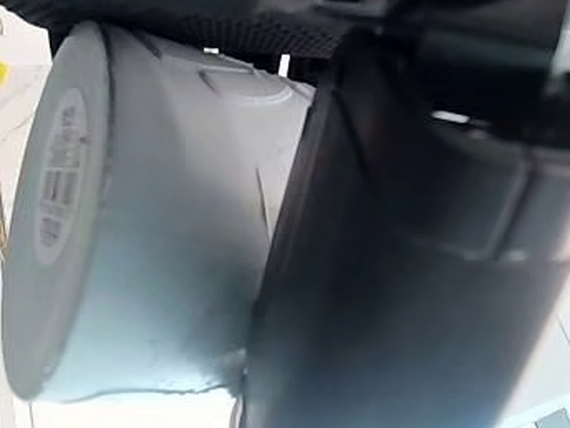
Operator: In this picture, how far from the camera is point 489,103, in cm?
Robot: 5.5cm
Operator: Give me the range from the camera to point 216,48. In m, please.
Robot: 0.088m
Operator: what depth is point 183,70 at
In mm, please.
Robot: 76mm
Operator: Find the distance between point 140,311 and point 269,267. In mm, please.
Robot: 19mm
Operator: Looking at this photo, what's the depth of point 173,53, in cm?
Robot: 7.7cm
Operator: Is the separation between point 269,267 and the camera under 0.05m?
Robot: no
